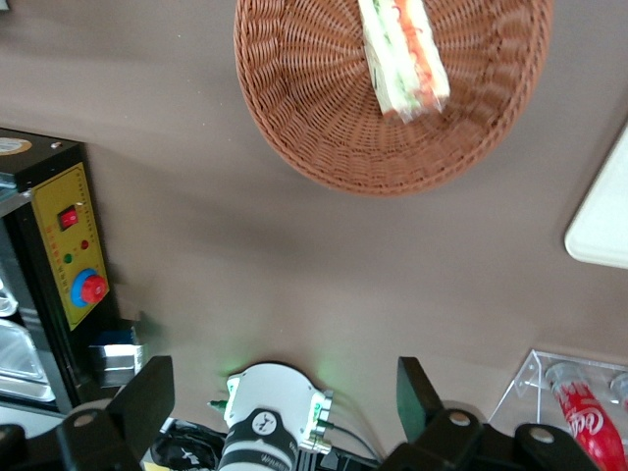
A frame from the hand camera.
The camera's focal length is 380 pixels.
- What's the range from the camera to pixel column 575, row 399?
- 0.543 m
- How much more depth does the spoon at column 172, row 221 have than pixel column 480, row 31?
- Not in frame
- How far back from the lens is pixel column 227, row 38?
- 0.424 m
- Distance of the tray at column 601, row 221 from the lens?
- 0.470 m
